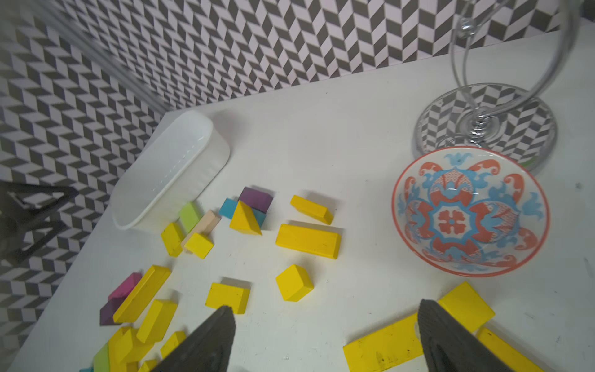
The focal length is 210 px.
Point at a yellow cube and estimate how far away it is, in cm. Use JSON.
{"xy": [294, 283], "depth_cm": 25.0}
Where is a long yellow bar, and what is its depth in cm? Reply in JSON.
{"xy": [383, 346], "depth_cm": 20.5}
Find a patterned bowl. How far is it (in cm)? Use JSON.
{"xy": [470, 212], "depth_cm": 22.8}
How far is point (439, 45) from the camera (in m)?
0.348
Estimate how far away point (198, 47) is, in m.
0.458
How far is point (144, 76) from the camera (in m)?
0.580
